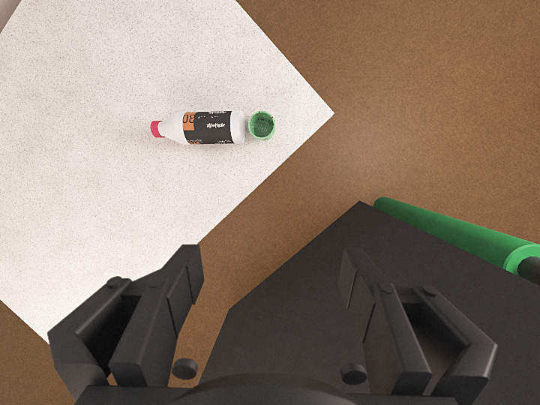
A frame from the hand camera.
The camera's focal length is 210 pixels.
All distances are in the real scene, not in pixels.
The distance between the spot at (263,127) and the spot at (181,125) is 14.6 centimetres.
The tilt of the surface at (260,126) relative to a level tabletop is 0°.
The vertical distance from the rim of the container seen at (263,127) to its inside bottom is 3.9 centimetres.
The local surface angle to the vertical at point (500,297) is 0°.
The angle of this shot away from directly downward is 11°.
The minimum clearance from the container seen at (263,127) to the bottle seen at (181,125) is 1.3 centimetres.
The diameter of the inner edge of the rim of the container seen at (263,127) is 4.2 centimetres.
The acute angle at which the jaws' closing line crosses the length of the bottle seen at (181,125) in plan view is 1°.
